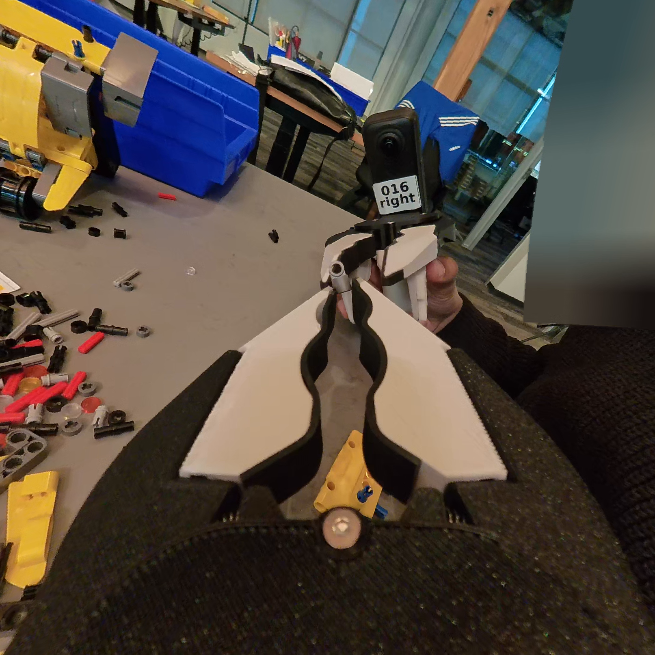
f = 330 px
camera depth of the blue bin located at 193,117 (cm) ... 32.4
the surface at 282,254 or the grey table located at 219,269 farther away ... surface at 282,254
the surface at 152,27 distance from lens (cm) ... 324.0
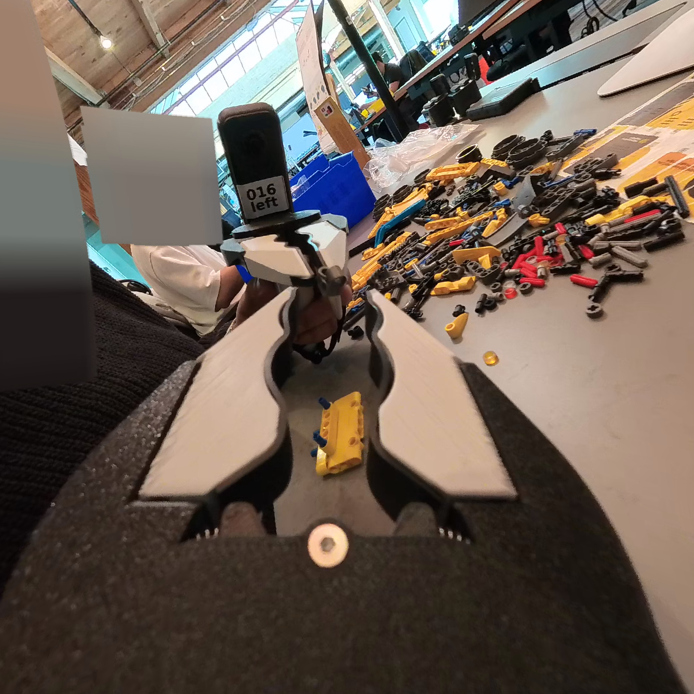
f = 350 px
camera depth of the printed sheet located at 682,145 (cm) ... 23.4
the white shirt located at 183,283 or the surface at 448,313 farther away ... white shirt located at 183,283
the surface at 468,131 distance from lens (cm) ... 56.1
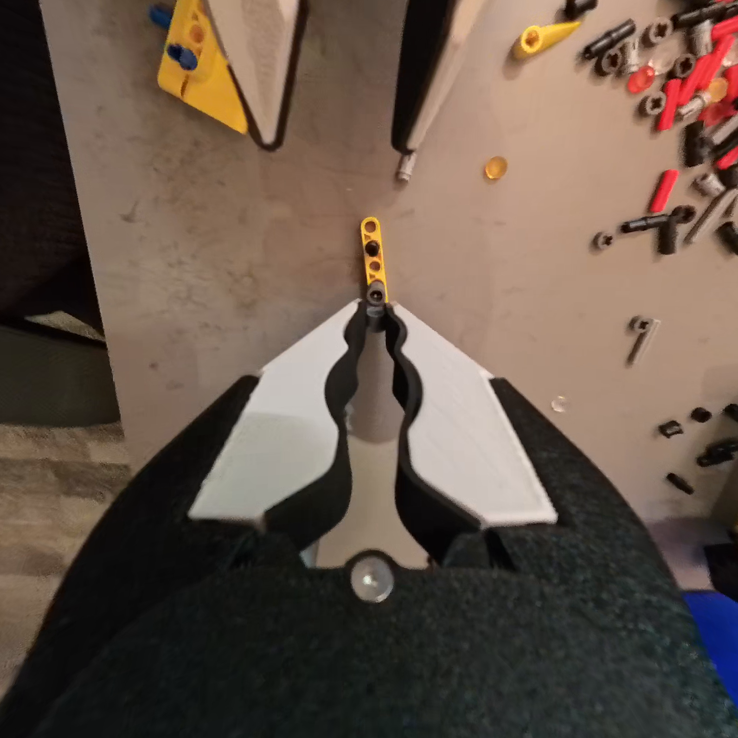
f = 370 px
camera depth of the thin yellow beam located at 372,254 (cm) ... 15.2
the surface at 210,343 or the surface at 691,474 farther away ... surface at 691,474
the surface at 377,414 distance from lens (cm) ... 19.4
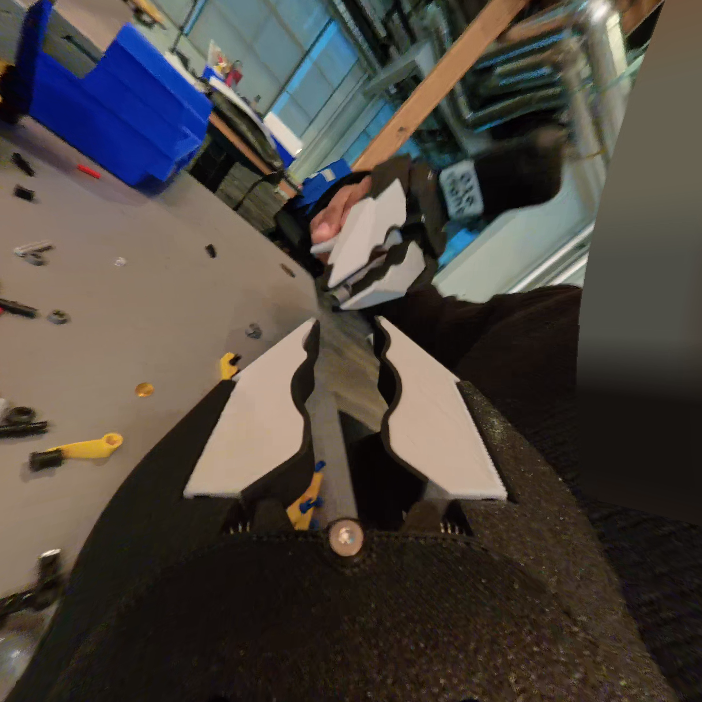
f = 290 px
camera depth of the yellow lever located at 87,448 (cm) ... 12.3
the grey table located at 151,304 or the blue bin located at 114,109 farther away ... blue bin
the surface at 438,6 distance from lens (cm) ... 281.1
